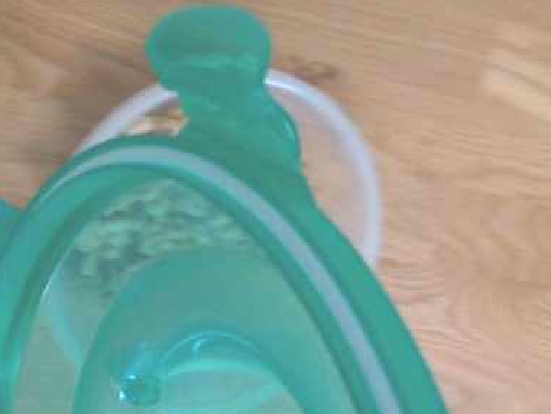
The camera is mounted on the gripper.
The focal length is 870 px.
Input: Measure the straight-line distance from the surface at (97, 57) to the surface at (302, 39). In cm, please. Round it.
Output: 12
Input: Please compute the straight-line distance between the surface at (310, 164) and the surface at (28, 177). In cm, please. Round it.
Output: 16
Input: How far apart are the surface at (485, 7) and the surface at (434, 254) in real space, point to point in cm? Round it.
Output: 15
Input: How much distance separates the camera from the surface at (94, 99) in cm? Round it.
Output: 44
